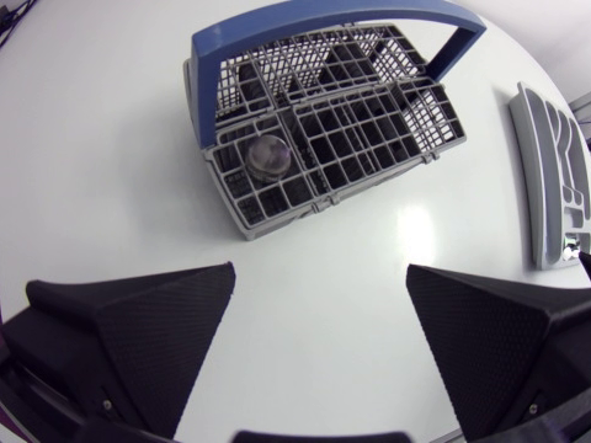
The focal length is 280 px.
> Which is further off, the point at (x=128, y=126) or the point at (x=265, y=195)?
The point at (x=128, y=126).
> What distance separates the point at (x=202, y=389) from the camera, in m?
0.257 metres.
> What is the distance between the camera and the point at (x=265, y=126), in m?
0.186 metres.
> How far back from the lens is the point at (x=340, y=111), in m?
0.199 metres.
